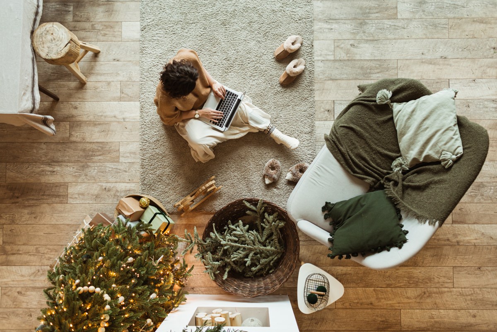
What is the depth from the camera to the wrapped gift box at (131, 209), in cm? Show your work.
Opposite edges: (119, 200), (141, 215)
True span across the line of sight ~ 17.6 cm
Span in the image = sqrt((141 - 119)**2 + (215 - 200)**2) = 27 px
Focal length ~ 300 px
Depth = focal length * true span / span in the image = 300 * 17.6 / 27 = 195.6 cm
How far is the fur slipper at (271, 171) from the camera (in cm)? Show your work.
Opposite edges: (273, 158), (268, 184)
True span across the line of sight ~ 19.5 cm
Span in the image = sqrt((273 - 268)**2 + (184 - 158)**2) = 26 px
Depth = focal length * true span / span in the image = 300 * 19.5 / 26 = 225.0 cm
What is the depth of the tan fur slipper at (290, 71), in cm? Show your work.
Opposite edges: (303, 59), (280, 83)
True span across the line of sight ~ 25.0 cm
Span in the image = sqrt((303 - 280)**2 + (83 - 59)**2) = 33 px
Depth = focal length * true span / span in the image = 300 * 25.0 / 33 = 227.3 cm
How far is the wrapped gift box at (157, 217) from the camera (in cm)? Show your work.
Opposite edges: (144, 210), (169, 231)
True span across the line of sight ~ 21.6 cm
Span in the image = sqrt((169 - 144)**2 + (231 - 210)**2) = 33 px
Depth = focal length * true span / span in the image = 300 * 21.6 / 33 = 196.4 cm
